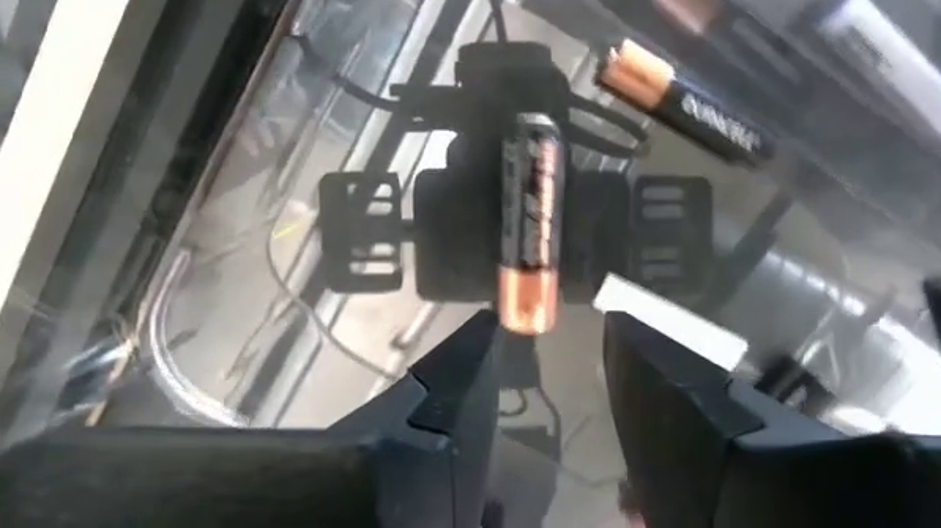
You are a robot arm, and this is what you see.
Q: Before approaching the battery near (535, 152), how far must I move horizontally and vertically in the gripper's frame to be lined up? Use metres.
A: 0.003 m to the left, 0.036 m up
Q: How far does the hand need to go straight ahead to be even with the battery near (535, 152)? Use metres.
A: 0.023 m
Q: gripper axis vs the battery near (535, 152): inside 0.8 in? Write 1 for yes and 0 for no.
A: 0
